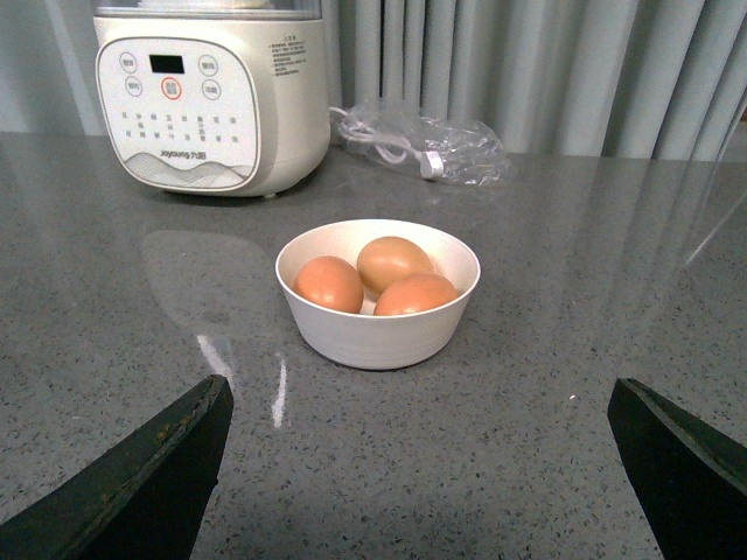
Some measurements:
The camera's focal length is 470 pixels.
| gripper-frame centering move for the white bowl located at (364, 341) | 13 mm to the left, 74 mm down |
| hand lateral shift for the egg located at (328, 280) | 35 mm to the left |
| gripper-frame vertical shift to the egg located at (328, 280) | 61 mm down |
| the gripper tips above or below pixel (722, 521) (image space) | above |
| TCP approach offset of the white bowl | 116 mm |
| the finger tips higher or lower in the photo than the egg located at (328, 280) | lower |
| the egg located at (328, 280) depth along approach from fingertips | 157 mm |
